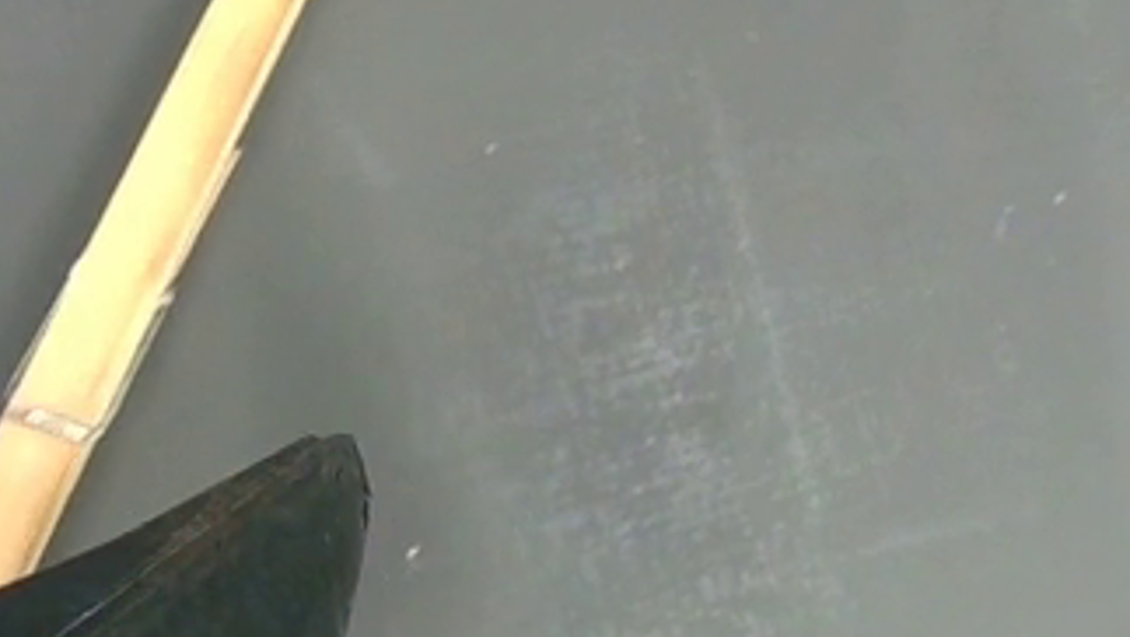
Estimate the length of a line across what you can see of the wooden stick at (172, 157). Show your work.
Actual span ≈ 1.3 cm
Edge pixels: (142, 142), (220, 182)
Apparent span = √((220 − 142)² + (182 − 142)²) = 88 px
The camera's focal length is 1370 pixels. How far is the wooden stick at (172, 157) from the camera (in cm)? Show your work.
Distance = focal length × actual span / apparent span = 1370 × 1.3 / 88 = 20.2 cm
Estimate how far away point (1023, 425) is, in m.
0.289
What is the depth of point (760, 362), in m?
0.264
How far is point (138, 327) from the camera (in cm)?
20.4
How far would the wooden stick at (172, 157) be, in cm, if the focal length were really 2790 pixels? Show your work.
Distance = focal length × actual span / apparent span = 2790 × 1.3 / 88 = 41.2 cm
